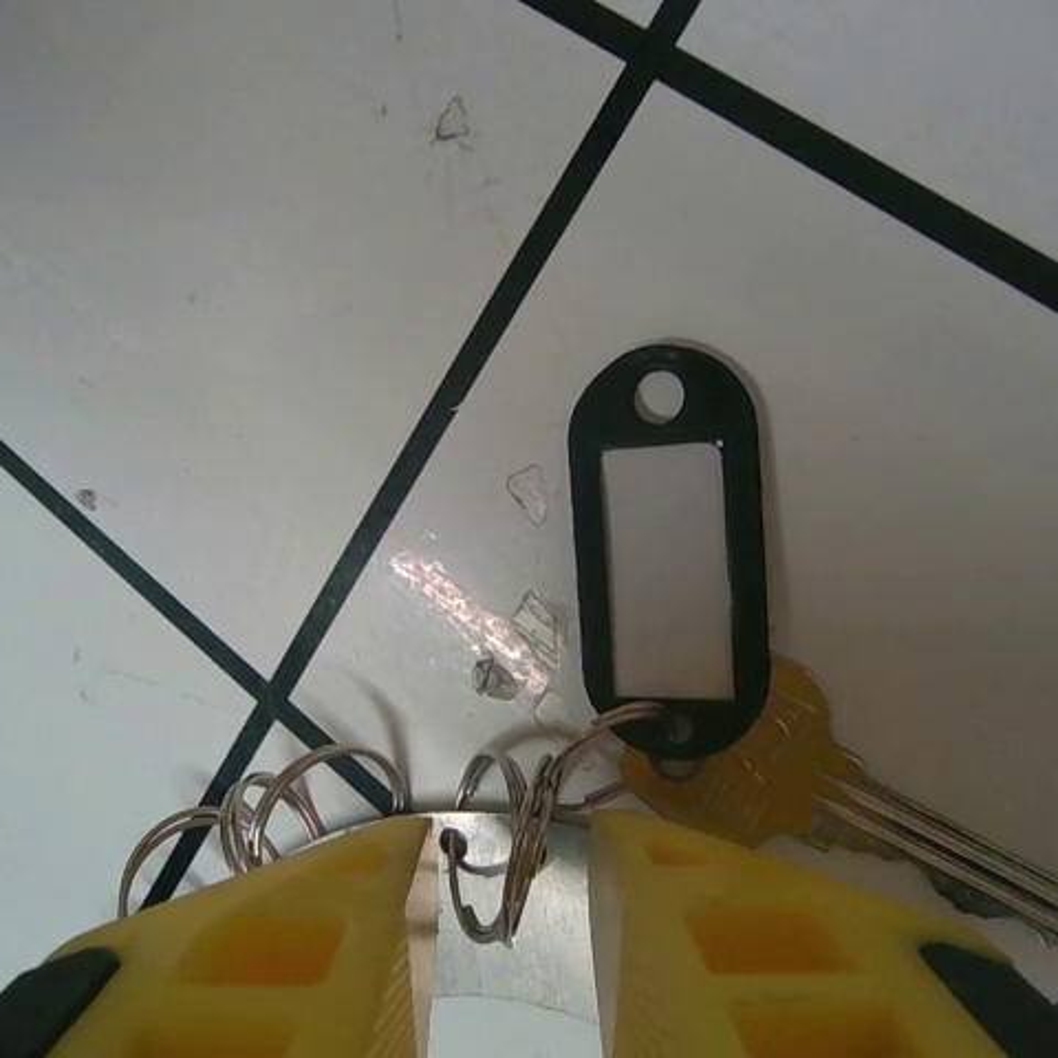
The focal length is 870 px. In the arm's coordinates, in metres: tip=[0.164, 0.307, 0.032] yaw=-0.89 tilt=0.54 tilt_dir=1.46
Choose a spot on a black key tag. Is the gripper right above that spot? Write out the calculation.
Black key tag: at (671, 552)
Spot straight below the gripper: (576, 788)
Offset right in the image ≈ 0.013 m
Offset up in the image ≈ 0.031 m
Image right, in the arm's axes = (cos(yaw), sin(yaw)) = (cos(-0.89), sin(-0.89)) = (0.629, -0.777)
Image up, in the arm's axes = (-sin(yaw), cos(yaw)) = (0.777, 0.629)
Move = offset right × image right + offset up × image up = 0.013 × (0.629, -0.777) + 0.031 × (0.777, 0.629) = (0.032, 0.009) m
Target = tip + move = (0.164, 0.307) + (0.032, 0.009) = (0.196, 0.316) m
Length of the move = √(0.032² + 0.009²) = 0.033 m
Lined up (within 0.02 m)? 0.033 ≥ 0.02, so no
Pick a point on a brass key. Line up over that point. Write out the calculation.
Brass key: at (847, 816)
Spot straight below the gripper: (576, 788)
Offset right in the image ≈ 0.033 m
Offset up in the image ≈ 0.000 m
Image right, in the arm's axes = (cos(yaw), sin(yaw)) = (cos(-0.89), sin(-0.89)) = (0.629, -0.777)
Image up, in the arm's axes = (-sin(yaw), cos(yaw)) = (0.777, 0.629)
Move = offset right × image right + offset up × image up = 0.033 × (0.629, -0.777) + 0.000 × (0.777, 0.629) = (0.021, -0.026) m
Target = tip + move = (0.164, 0.307) + (0.021, -0.026) = (0.185, 0.281) m
Length of the move = √(0.021² + (-0.026)²) = 0.033 m
Lined up to begin with (within 0.02 m)? 0.033 ≥ 0.02, so no
